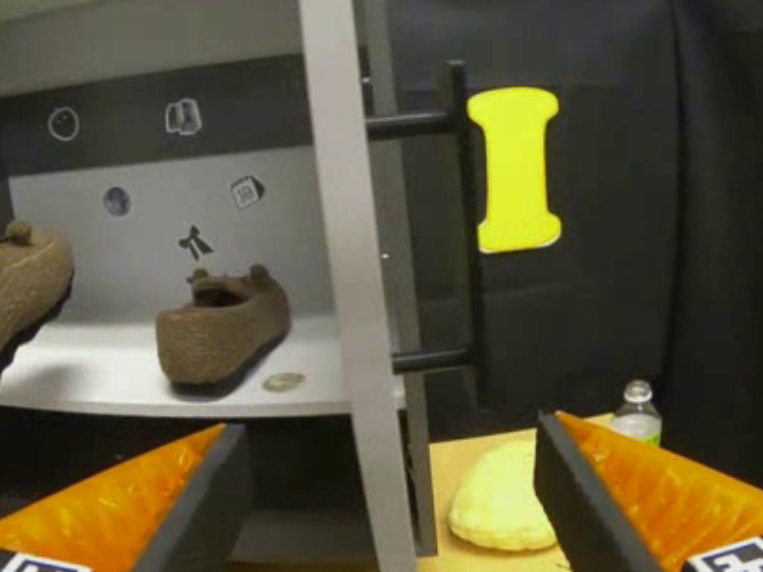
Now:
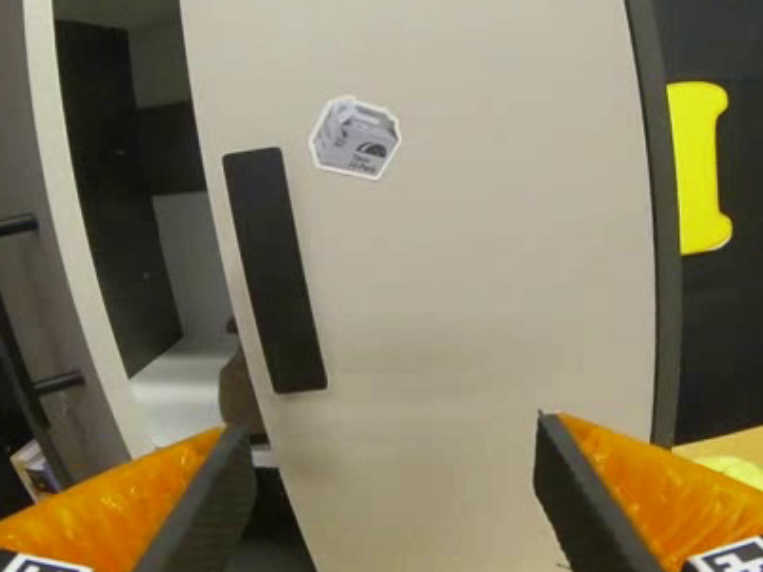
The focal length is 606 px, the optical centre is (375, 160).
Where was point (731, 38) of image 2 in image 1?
[566, 47]
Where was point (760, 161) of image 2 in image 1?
[593, 164]
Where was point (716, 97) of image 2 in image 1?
[546, 102]
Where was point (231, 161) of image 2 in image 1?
moved
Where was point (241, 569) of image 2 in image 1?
hidden
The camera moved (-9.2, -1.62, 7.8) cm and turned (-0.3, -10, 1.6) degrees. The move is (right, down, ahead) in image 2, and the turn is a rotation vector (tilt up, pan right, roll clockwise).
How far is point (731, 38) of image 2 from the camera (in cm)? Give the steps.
In image 1: (566, 47)
Lens distortion: too large to triangulate
Depth ≈ 89.7 cm
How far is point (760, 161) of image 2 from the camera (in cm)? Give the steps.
In image 1: (593, 164)
Lens distortion: too large to triangulate
Depth ≈ 90.5 cm
